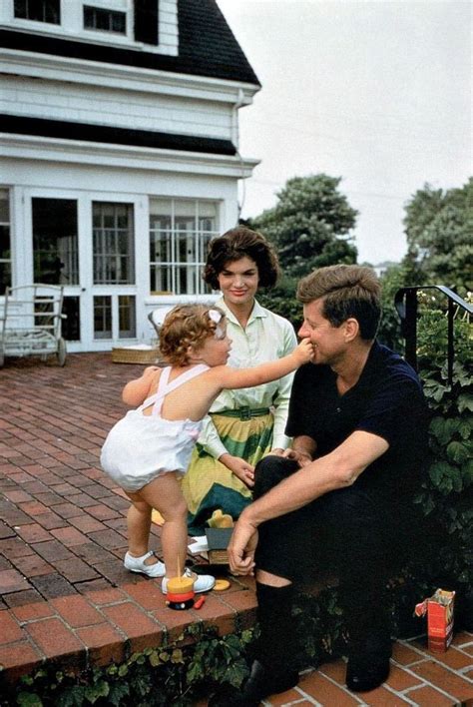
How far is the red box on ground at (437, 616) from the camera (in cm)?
279.3
